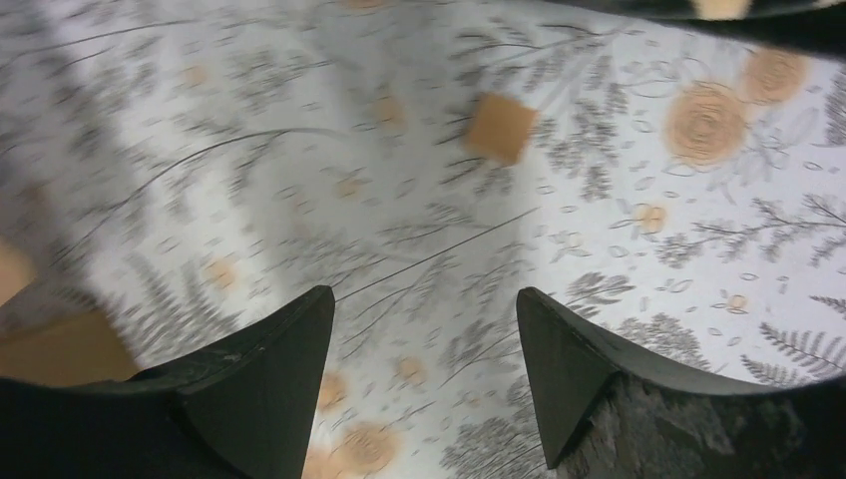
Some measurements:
How far to go forward till I'm level with the small cardboard scrap at <503, 120>? No need to be exact.
Answer: 9 centimeters.
whats the distance gripper tips -> the plain brown corrugated-cardboard paper box at <69, 353>
No need to be exact.
Answer: 17 centimeters.
What lateral offset separates the small cardboard scrap at <503, 120> from the gripper's fingertips? No need to be exact.
Answer: Right: 4 centimeters.
